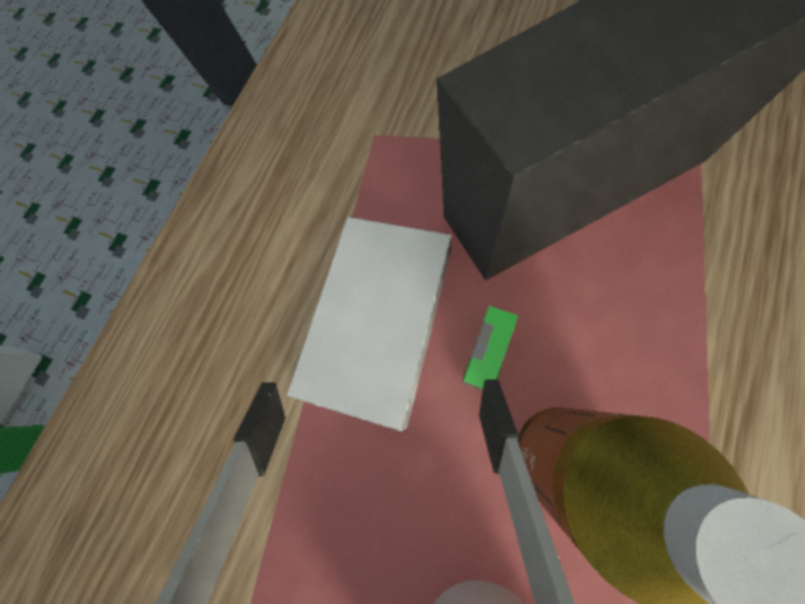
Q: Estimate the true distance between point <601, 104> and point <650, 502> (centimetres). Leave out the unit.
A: 15
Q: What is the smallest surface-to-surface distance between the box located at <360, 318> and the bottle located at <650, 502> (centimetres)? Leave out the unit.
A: 8
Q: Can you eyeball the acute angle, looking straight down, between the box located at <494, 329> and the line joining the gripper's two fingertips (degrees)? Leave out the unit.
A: 67
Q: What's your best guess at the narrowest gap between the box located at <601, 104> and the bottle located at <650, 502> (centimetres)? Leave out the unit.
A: 10
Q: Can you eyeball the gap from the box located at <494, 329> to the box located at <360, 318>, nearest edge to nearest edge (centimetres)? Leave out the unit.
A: 3
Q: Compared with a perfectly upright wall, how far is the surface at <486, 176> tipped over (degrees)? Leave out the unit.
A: 0
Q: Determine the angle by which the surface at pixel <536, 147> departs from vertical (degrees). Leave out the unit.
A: 90
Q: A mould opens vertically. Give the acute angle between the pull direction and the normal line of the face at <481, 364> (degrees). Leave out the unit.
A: 0
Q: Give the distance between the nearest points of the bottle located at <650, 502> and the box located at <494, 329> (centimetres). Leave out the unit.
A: 3
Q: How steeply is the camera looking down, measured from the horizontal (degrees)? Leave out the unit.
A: 72
